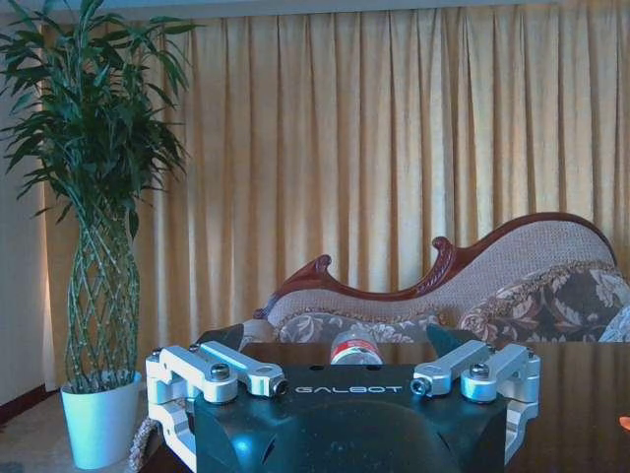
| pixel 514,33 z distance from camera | 235.1 cm |
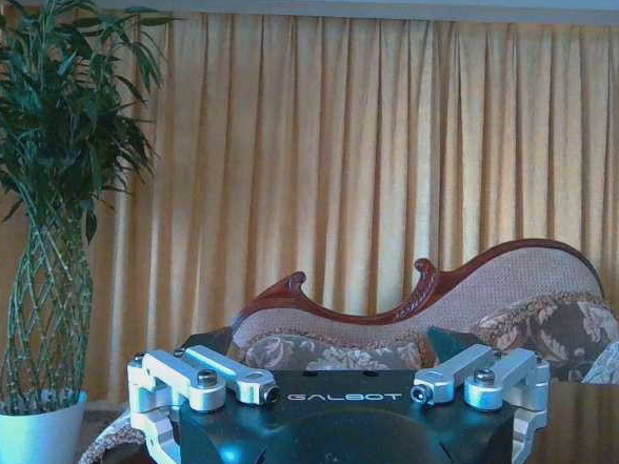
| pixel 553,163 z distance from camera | 241.8 cm |
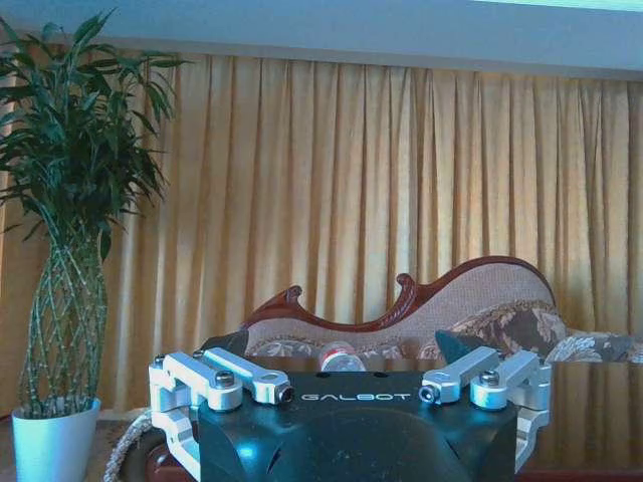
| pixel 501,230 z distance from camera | 266.3 cm |
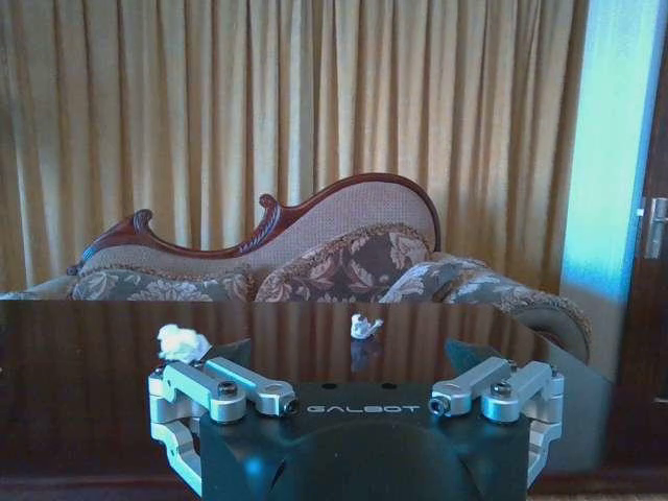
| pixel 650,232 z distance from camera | 159.1 cm |
